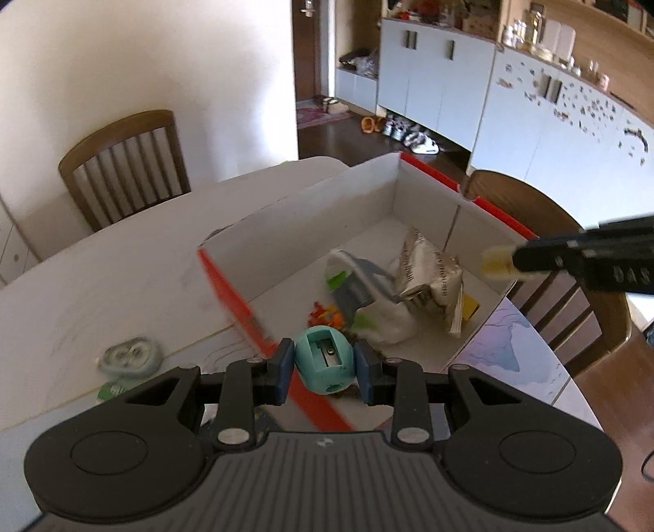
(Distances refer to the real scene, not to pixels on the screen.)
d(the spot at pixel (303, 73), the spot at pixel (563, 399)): 316 cm
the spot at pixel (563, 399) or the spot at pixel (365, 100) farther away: The spot at pixel (365, 100)
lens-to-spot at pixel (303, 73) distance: 256 cm
